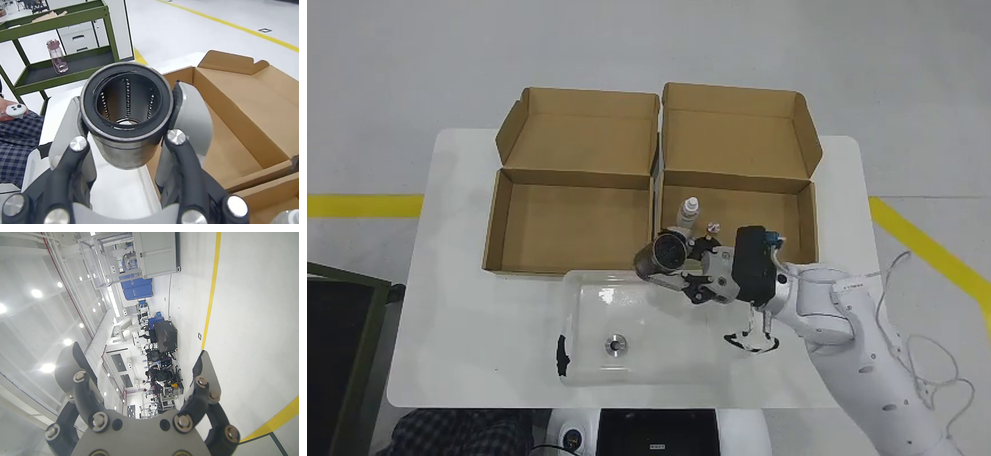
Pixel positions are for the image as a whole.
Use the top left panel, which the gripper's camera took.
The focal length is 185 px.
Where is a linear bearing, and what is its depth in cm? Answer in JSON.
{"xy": [121, 148], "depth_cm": 10.1}
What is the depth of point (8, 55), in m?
2.942
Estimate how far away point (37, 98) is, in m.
1.777
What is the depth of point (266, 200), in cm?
25.3
